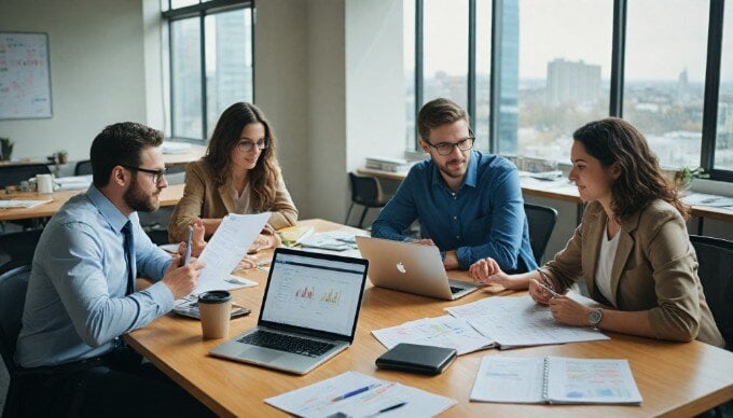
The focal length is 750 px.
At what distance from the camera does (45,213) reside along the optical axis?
13.4 feet

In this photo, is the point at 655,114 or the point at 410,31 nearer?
the point at 655,114

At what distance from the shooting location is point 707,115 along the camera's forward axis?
15.2 feet

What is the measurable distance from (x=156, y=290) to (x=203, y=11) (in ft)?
23.9

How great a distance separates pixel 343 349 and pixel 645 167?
1018 millimetres

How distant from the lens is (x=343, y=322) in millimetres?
1949

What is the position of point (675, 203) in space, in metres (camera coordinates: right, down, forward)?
(0.90, -0.02, 2.18)

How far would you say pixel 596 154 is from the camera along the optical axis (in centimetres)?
219

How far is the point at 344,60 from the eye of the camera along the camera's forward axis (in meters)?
6.38

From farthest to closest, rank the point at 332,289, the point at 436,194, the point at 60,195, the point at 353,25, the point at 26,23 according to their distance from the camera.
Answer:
the point at 26,23, the point at 353,25, the point at 60,195, the point at 436,194, the point at 332,289

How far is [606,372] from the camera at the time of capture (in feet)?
5.60

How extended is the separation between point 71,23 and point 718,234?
7295 mm

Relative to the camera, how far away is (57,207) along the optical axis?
13.9ft

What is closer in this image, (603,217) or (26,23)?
(603,217)

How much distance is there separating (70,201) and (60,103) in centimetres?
716

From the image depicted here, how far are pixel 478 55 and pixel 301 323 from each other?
4.58 meters

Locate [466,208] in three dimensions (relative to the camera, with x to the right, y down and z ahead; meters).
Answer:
(0.40, 0.00, 2.98)

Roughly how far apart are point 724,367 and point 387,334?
2.70 feet

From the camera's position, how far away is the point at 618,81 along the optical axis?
201 inches

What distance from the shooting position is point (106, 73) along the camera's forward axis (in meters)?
8.98

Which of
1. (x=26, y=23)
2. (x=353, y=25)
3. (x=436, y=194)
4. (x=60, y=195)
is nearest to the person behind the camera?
(x=436, y=194)

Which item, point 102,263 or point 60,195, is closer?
point 102,263

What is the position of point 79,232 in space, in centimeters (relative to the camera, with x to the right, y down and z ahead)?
(-78, 6, 205)
